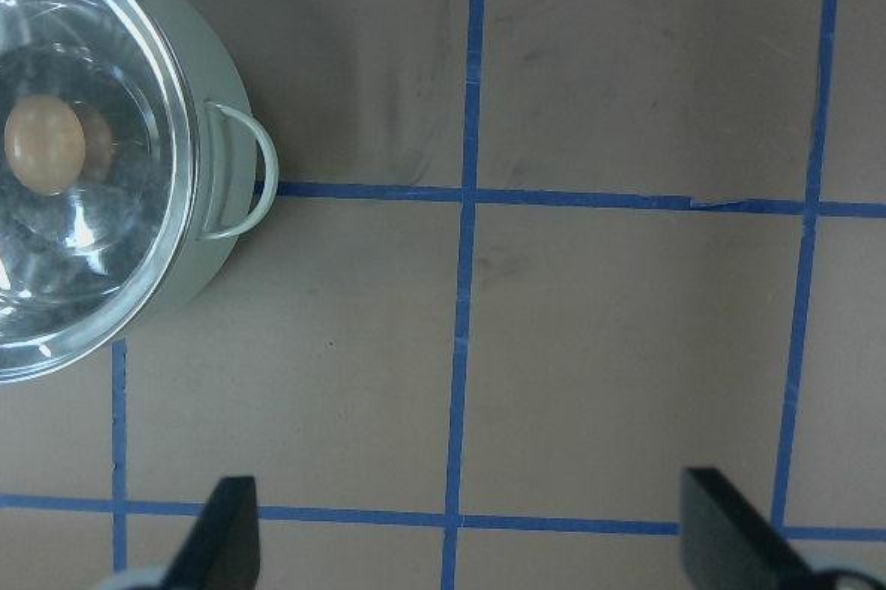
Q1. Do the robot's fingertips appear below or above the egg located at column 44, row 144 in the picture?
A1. The robot's fingertips appear below the egg located at column 44, row 144 in the picture.

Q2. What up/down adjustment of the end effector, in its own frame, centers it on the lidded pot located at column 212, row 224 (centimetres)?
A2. Move 4.3 cm up.

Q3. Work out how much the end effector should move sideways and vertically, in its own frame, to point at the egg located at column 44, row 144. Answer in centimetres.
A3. Move 22.3 cm left and 8.6 cm up.

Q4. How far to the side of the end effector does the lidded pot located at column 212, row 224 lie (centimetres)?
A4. 11.8 cm left, more or less.

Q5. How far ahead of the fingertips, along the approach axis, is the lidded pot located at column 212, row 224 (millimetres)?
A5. That'd be 212 mm.

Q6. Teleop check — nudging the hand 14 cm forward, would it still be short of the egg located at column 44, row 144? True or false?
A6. true

